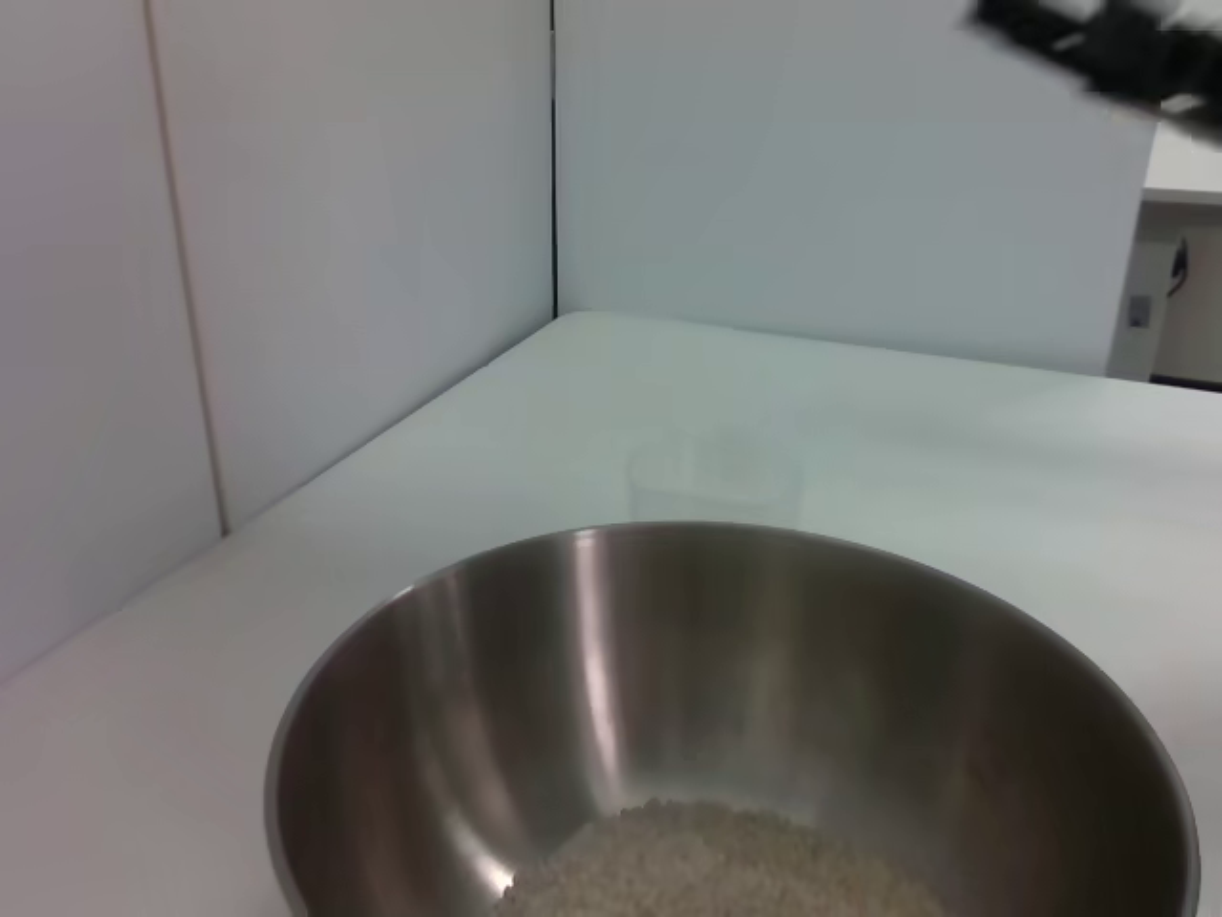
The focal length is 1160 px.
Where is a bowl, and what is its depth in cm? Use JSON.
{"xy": [566, 679], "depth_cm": 38.5}
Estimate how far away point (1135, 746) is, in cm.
29.6
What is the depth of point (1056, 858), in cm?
31.3
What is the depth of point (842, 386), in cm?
74.3
